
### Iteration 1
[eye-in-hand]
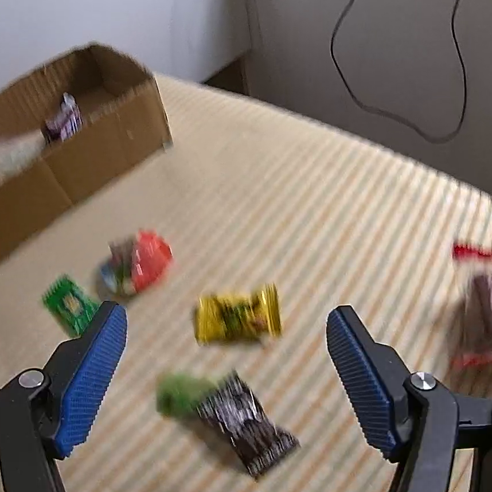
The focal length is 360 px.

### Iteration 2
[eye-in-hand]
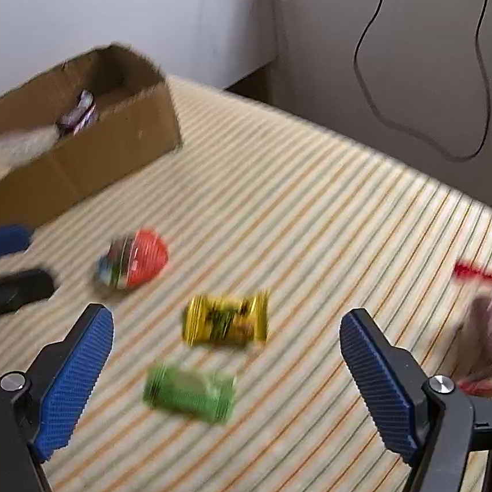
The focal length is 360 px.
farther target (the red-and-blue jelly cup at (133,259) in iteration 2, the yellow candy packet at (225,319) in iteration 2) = the red-and-blue jelly cup
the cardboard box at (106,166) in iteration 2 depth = 259 mm
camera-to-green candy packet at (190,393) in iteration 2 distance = 160 mm
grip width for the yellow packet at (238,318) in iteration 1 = 27 mm
